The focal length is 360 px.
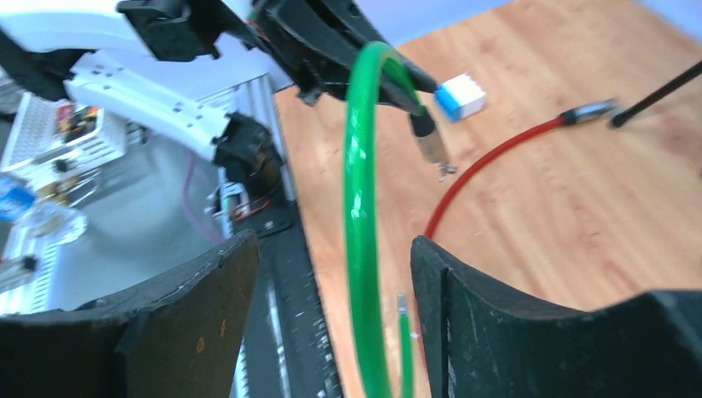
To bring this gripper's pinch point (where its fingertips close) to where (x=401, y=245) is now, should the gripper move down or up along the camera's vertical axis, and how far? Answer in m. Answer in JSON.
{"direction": "down", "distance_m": 0.051}

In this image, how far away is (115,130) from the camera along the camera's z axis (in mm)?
756

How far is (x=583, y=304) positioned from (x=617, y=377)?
46.4 centimetres

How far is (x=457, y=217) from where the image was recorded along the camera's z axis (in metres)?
0.513

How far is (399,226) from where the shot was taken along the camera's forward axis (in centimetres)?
52.7

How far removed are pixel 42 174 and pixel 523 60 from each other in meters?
0.973

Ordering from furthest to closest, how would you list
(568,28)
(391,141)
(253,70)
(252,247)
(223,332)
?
(253,70) > (568,28) > (391,141) > (252,247) > (223,332)

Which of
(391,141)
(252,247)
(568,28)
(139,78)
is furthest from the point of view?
(568,28)

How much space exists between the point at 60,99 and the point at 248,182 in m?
0.257

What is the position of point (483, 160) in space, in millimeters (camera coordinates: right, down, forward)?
(210, -56, 546)

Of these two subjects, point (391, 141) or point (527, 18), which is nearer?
point (391, 141)

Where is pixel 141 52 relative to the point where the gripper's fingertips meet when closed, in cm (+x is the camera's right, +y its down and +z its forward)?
(-19.8, -16.1, 19.9)

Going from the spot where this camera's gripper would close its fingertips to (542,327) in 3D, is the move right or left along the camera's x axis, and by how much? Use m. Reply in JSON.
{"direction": "right", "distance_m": 0.033}

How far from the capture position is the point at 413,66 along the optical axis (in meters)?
0.251

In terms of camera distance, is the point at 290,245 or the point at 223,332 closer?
the point at 223,332

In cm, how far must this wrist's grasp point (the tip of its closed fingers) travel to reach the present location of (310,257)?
40.0

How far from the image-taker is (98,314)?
2.41 inches

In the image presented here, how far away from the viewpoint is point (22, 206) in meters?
0.582

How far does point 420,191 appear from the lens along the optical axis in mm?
550

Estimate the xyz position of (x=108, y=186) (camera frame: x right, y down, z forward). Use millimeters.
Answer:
(-495, -21, 729)

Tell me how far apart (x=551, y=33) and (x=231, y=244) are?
75.3cm

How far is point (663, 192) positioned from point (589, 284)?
169 mm

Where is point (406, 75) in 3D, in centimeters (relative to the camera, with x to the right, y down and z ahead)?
(4.1, -8.5, 25.1)

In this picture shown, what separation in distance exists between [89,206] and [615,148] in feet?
3.068

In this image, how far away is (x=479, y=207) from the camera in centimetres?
51.3

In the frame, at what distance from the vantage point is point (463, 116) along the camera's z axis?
0.603 meters
